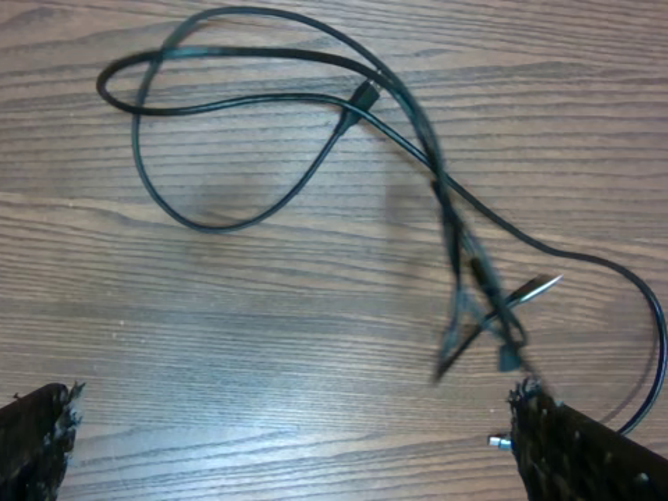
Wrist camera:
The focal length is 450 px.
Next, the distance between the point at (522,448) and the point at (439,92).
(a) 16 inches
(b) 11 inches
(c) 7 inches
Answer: b
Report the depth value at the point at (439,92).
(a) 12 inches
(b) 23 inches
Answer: a
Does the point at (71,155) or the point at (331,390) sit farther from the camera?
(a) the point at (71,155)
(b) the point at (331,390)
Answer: b
